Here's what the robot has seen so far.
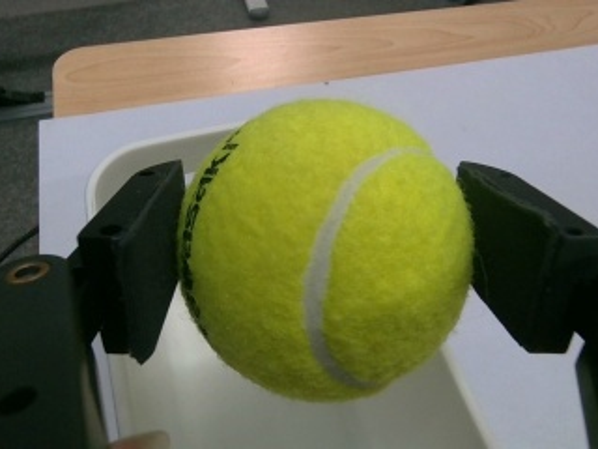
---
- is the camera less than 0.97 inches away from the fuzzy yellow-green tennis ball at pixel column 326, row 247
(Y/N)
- N.
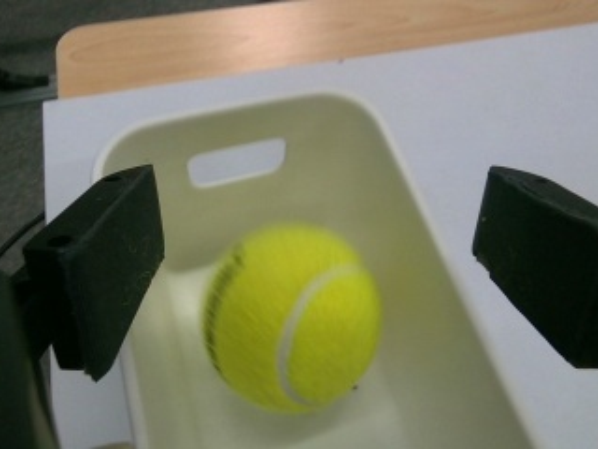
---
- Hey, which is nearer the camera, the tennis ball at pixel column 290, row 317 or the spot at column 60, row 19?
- The tennis ball at pixel column 290, row 317.
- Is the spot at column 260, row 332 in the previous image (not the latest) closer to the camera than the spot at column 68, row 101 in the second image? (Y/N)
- Y.
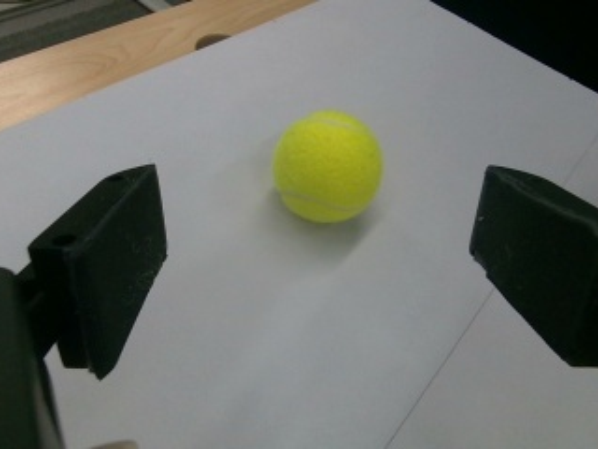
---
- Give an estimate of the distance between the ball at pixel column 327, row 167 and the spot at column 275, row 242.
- 2.4 inches.
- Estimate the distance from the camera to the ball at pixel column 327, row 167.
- 8.6 inches.
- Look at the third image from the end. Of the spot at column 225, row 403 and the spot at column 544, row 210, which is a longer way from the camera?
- The spot at column 225, row 403.
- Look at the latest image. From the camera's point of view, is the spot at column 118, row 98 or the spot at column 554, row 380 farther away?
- The spot at column 118, row 98.
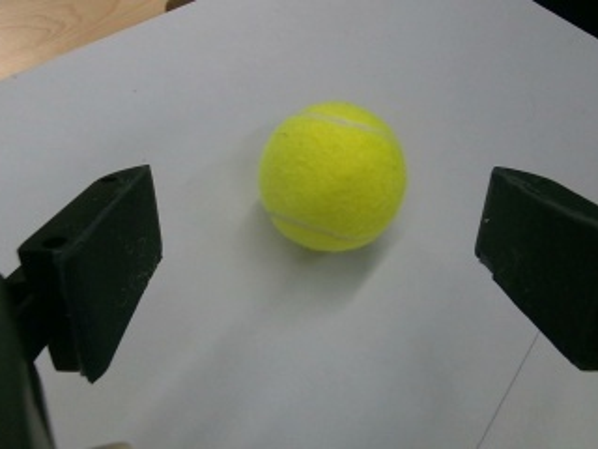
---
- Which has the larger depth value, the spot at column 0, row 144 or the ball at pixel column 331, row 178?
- The spot at column 0, row 144.
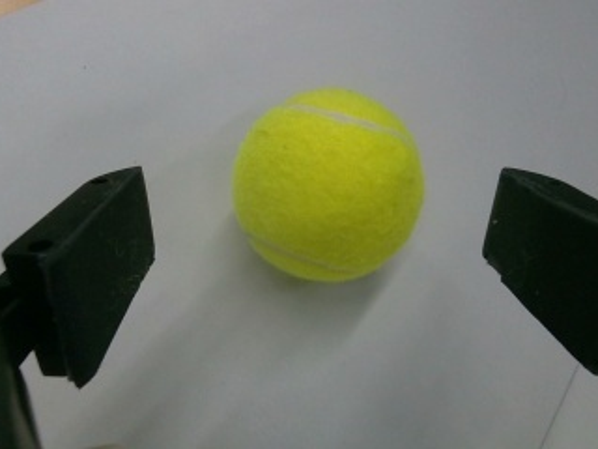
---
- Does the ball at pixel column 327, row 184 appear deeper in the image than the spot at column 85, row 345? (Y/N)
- Y.
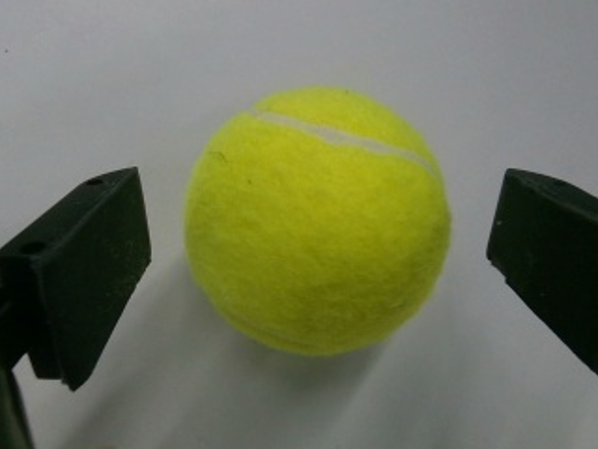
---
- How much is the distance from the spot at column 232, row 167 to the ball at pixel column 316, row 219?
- 0.8 inches.
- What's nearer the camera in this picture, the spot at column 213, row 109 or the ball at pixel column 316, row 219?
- The ball at pixel column 316, row 219.
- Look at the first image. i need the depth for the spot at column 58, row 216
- 9.5 inches.
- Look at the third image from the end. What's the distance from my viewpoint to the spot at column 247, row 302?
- 7.2 inches.
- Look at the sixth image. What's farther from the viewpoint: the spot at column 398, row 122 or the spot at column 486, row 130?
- The spot at column 486, row 130.
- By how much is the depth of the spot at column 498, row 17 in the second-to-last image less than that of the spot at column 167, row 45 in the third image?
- 4.3 inches.
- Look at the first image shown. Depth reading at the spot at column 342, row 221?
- 2.4 inches.
